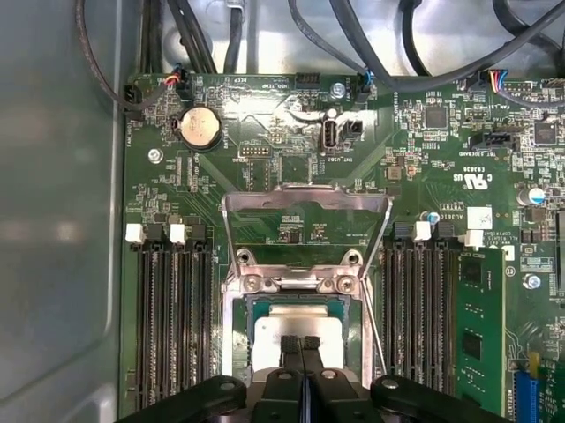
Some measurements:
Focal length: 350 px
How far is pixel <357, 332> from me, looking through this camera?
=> 0.175 meters
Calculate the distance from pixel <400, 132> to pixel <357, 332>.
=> 0.105 meters
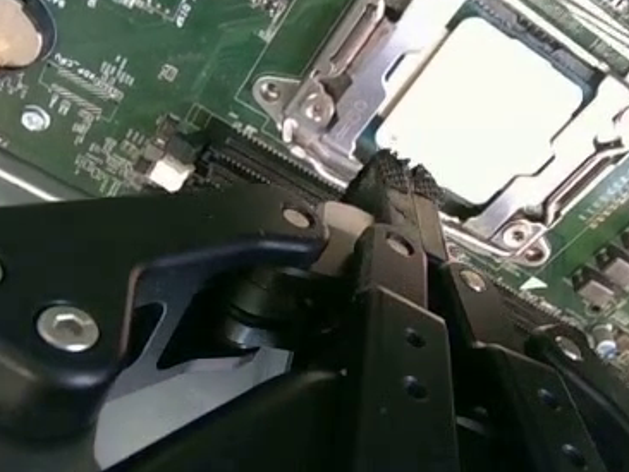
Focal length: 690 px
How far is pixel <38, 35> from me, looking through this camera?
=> 0.177 meters
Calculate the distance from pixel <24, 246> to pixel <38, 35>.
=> 0.117 meters
